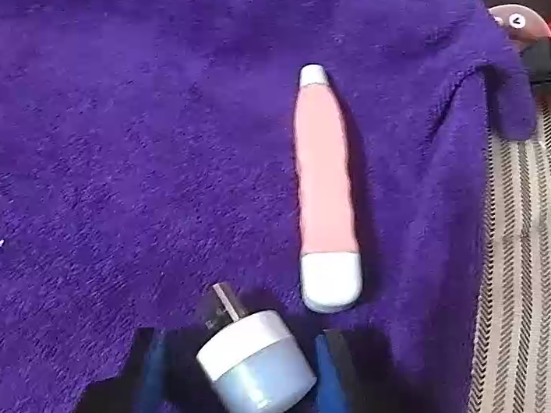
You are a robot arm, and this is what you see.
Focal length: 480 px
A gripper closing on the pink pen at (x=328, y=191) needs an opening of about 1.6 centimetres.
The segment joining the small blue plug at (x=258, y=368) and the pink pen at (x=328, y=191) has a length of 5.8 centimetres.
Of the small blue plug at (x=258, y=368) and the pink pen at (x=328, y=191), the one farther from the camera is the pink pen.
